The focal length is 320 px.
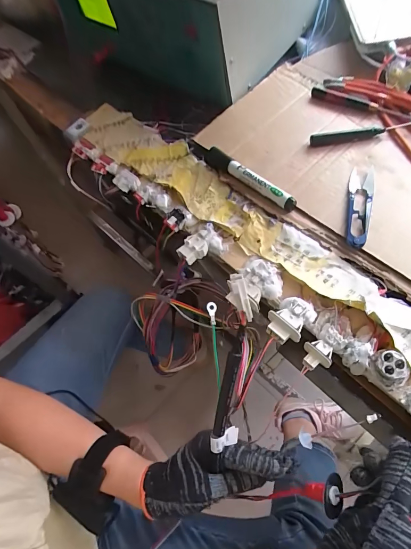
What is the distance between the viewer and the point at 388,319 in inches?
11.17

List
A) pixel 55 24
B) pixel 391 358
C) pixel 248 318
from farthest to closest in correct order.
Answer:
pixel 55 24
pixel 248 318
pixel 391 358

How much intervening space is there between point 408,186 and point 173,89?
15.72 inches

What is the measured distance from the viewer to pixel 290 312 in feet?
1.018

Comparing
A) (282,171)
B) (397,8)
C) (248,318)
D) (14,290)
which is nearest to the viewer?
(248,318)

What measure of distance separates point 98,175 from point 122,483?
0.400 m

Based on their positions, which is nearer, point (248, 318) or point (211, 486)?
point (211, 486)

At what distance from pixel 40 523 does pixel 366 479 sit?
278 millimetres

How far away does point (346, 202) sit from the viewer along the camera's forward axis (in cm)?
36.9

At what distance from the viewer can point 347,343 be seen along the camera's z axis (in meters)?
0.283

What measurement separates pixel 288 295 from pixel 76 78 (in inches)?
24.94

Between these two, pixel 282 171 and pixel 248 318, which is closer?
pixel 248 318

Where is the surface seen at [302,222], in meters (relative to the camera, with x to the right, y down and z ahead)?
(0.119, -0.056, 0.372)

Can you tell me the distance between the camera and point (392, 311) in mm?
290

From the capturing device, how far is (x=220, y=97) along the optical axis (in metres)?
0.564

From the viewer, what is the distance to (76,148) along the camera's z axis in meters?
0.530

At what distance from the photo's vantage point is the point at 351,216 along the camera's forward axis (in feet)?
1.159

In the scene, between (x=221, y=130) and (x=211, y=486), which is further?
(x=221, y=130)

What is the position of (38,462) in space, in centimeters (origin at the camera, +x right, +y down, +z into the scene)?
(-16.7, 19.8, 33.0)

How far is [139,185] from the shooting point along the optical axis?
0.453 meters

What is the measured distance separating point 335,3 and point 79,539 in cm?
87.7

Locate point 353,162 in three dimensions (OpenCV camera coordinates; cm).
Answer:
(19.3, -13.7, 40.5)

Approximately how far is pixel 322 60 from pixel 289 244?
389mm
